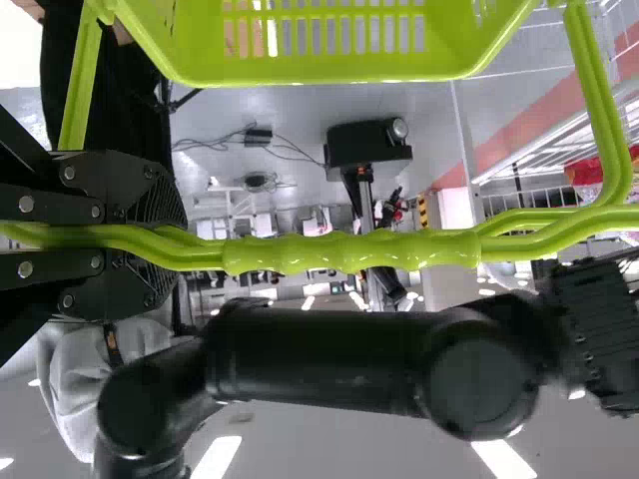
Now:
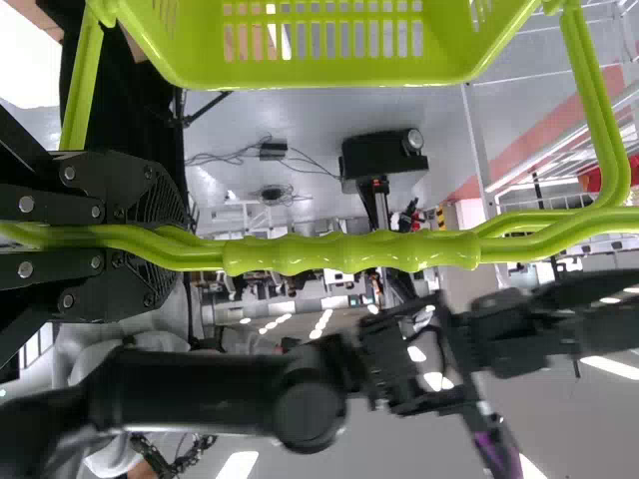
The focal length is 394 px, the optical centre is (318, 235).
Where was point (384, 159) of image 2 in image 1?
[369, 147]
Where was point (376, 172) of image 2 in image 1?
[361, 160]
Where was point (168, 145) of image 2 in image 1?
[154, 130]
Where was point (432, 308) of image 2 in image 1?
moved
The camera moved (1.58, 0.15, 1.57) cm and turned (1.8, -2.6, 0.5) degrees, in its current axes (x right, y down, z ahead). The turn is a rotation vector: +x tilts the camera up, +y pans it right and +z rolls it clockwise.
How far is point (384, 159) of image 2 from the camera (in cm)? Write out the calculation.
Match in image 1: (369, 147)
Lens distortion: small
Without the rotation = (369, 147) rotated by (-1.8, 2.6, -0.5) degrees = (386, 159)
Parallax in x = 386 - 384 = 2 px, too small to triangulate
Depth by eye ≈ 266.6 cm
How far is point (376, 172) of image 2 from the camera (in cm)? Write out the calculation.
Match in image 1: (361, 160)
Lens distortion: small
Without the rotation = (361, 160) rotated by (-1.8, 2.6, -0.5) degrees = (378, 172)
Parallax in x = 378 - 376 = 2 px, too small to triangulate
Depth by eye ≈ 265.6 cm
